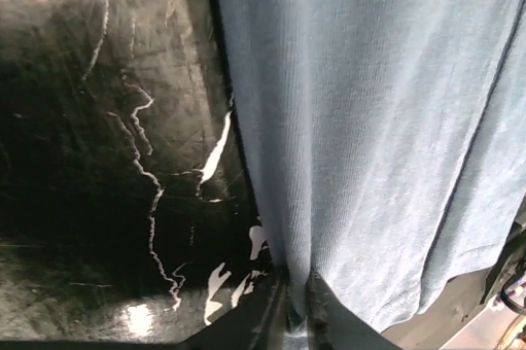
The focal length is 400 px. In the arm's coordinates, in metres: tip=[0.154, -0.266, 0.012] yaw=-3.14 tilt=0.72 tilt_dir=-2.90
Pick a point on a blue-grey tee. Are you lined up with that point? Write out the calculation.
Blue-grey tee: at (398, 142)
Where the gripper would land, going straight down: (291, 280)
Offset right in the picture ≈ 0.050 m
Offset up in the picture ≈ 0.041 m
Picture right, in the arm's axes = (cos(yaw), sin(yaw)) = (cos(-3.14), sin(-3.14)) = (-1.000, -0.002)
Picture up, in the arm's axes = (-sin(yaw), cos(yaw)) = (0.002, -1.000)
Move = offset right × picture right + offset up × picture up = 0.050 × (-1.000, -0.002) + 0.041 × (0.002, -1.000) = (-0.050, -0.041) m
Target = tip + move = (0.154, -0.266) + (-0.050, -0.041) = (0.104, -0.307) m
Length of the move = √((-0.050)² + (-0.041)²) = 0.065 m
Lined up (within 0.02 m)? 0.065 ≥ 0.02, so no
